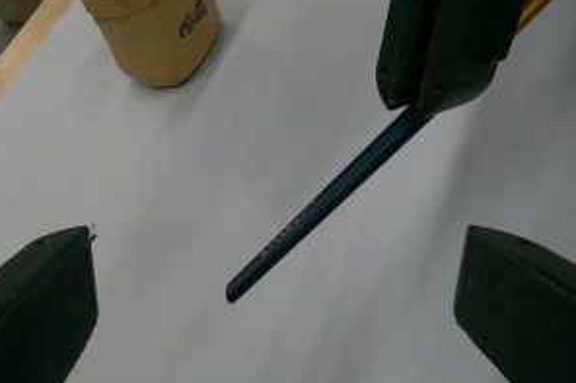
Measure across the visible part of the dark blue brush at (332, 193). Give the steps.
True size ≈ 7.8 cm
Opposite edges: (226, 294), (413, 118)
Size in pixels = √((413 - 226)² + (294 - 118)²) = 257 px
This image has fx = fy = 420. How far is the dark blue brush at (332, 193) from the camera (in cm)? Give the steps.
Distance = focal length · true size / size in pixels = 420 · 7.8 / 257 = 12.7 cm
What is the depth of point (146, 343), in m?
0.219
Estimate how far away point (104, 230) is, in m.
0.265
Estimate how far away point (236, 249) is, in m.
0.224
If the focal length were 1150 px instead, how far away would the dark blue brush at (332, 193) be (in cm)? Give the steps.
Distance = focal length · true size / size in pixels = 1150 · 7.8 / 257 = 34.9 cm
